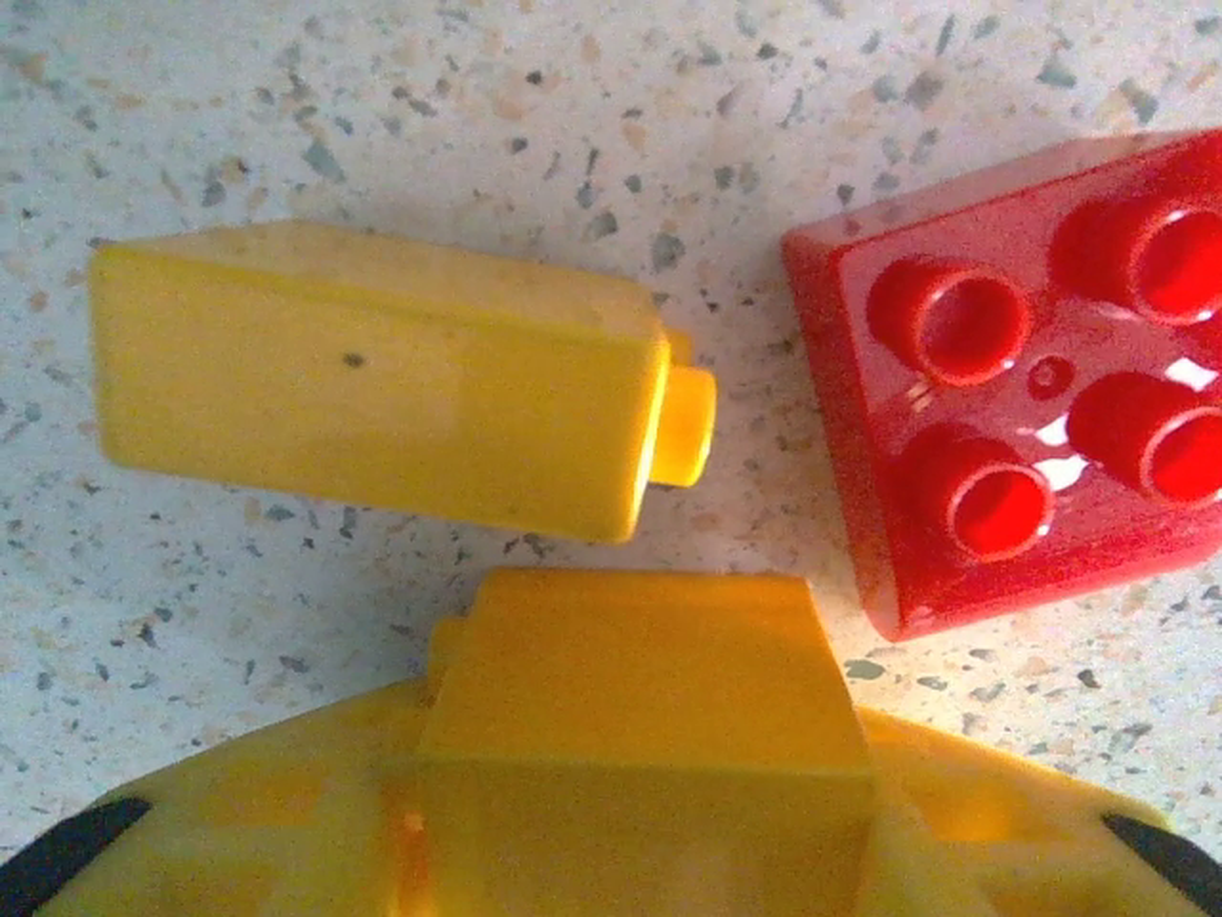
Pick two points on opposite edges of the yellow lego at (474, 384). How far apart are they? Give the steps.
Real size ≈ 4.3 cm
Endpoints: (94, 324), (712, 423)
Size in the image = sqrt((712 - 94)^2 + (423 - 324)^2) = 626 px
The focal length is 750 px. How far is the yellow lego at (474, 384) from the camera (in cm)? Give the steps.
Depth = focal length * real size / size in the image = 750 * 4.3 / 626 = 5.2 cm
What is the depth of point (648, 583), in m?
0.087
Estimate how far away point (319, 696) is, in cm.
9.7
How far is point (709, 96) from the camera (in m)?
0.072
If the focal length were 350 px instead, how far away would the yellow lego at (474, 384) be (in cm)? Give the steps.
Depth = focal length * real size / size in the image = 350 * 4.3 / 626 = 2.4 cm
